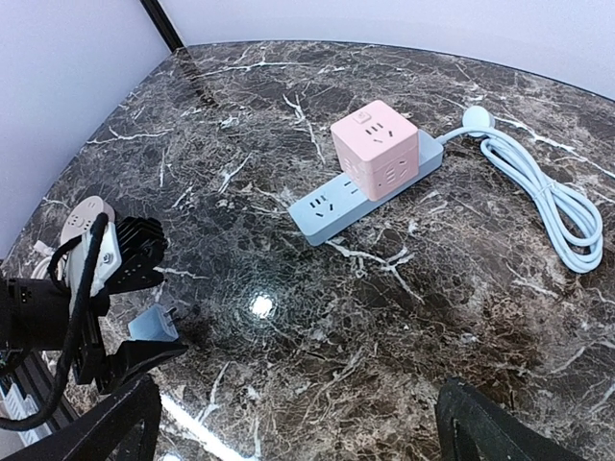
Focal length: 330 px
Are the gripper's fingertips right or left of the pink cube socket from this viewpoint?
left

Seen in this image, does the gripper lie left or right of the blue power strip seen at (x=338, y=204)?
left

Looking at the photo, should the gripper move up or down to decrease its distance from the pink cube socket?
up

